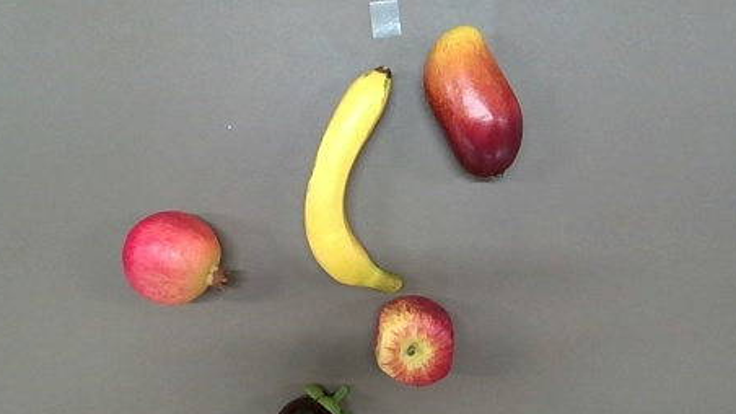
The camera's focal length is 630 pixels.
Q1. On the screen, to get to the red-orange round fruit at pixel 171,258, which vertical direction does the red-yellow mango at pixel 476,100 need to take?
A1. down

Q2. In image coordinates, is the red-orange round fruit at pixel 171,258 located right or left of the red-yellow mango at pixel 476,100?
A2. left

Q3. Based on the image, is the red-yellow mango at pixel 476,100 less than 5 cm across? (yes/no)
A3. No

